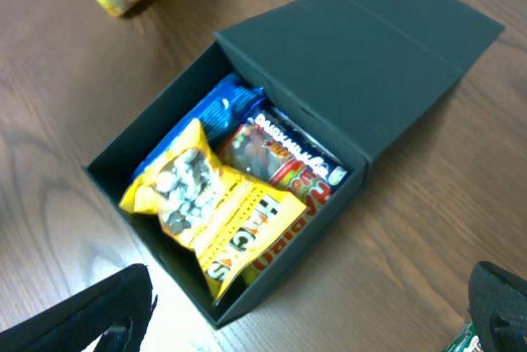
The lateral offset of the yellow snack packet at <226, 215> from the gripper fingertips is 2.9 inches to the left.
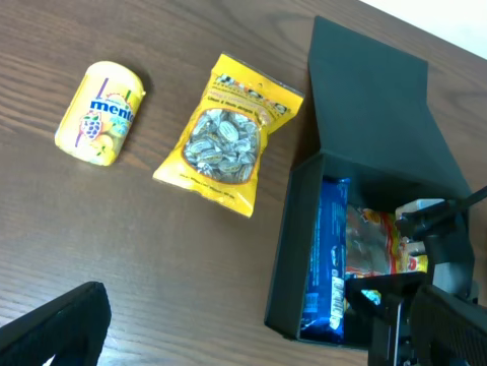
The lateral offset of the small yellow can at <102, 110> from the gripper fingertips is 5.6 inches to the left.
